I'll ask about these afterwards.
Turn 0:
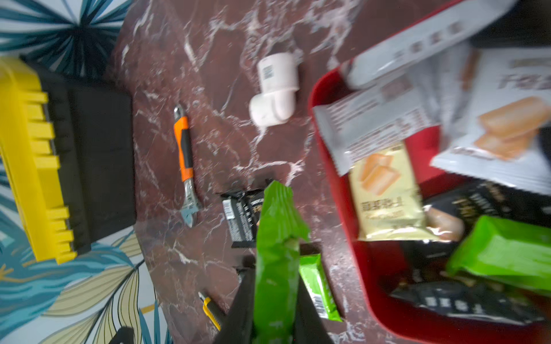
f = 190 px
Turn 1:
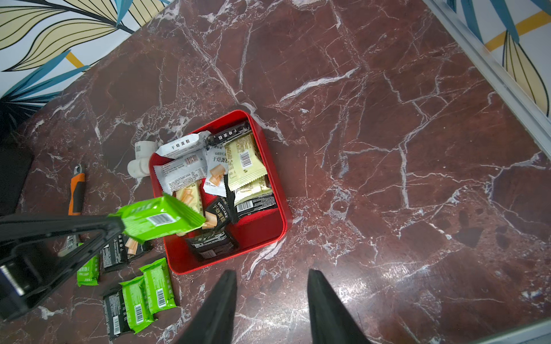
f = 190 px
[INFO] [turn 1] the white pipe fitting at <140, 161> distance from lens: 35.2 cm
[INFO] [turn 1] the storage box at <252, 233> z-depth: 31.2 cm
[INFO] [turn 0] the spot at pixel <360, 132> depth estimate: 14.8 cm
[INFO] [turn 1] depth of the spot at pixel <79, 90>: 47.2 cm
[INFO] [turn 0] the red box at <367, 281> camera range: 15.5 cm
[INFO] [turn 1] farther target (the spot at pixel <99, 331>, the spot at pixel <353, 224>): The spot at pixel <99, 331>
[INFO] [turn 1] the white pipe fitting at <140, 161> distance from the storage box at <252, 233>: 23.9 cm
